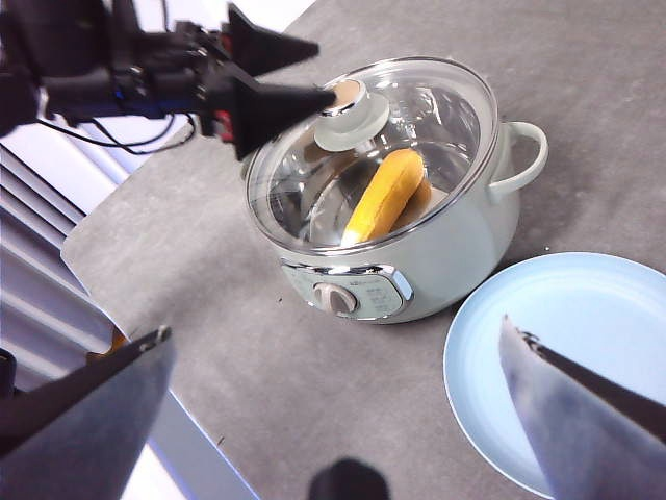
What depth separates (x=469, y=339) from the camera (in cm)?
41.6

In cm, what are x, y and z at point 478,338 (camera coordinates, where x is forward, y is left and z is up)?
(41.6, -12.1, -7.9)

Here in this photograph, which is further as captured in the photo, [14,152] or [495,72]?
[14,152]

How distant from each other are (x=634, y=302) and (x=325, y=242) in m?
0.281

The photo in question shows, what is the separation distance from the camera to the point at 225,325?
551mm

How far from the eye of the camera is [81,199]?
1397 mm

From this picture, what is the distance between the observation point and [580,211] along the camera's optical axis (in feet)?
1.507

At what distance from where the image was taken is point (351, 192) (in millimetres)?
525

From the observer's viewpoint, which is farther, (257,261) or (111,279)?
(111,279)

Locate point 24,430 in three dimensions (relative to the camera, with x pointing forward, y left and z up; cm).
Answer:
(6.5, 4.4, -2.5)

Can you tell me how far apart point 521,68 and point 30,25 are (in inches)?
21.48

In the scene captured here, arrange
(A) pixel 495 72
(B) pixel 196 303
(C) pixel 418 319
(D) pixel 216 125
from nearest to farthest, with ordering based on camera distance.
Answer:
(D) pixel 216 125 < (C) pixel 418 319 < (B) pixel 196 303 < (A) pixel 495 72

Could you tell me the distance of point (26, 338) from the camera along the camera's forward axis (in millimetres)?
1408

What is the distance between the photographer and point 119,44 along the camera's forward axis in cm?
31.3

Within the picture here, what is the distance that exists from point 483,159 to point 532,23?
42.1 centimetres

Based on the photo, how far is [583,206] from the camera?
46.1 cm

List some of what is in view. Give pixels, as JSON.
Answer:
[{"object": "round clear glass lid", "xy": [369, 146]}]

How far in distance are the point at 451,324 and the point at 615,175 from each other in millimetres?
223
